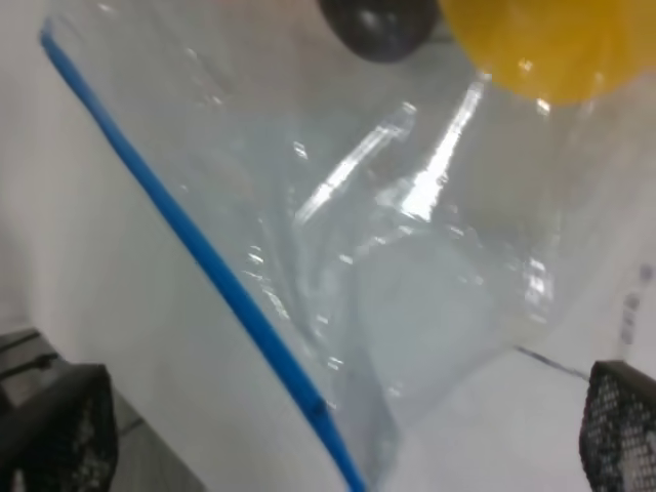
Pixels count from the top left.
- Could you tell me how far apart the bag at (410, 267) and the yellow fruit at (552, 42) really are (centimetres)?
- Best guess: 10.3 cm.
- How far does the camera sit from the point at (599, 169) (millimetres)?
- 205 mm or so.
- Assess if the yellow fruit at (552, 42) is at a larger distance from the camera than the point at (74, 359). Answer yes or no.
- no
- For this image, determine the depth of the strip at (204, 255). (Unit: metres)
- About 0.368 m.
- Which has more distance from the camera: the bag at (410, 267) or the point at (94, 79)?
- The point at (94, 79) is the farther one.
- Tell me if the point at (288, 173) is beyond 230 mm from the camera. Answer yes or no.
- yes
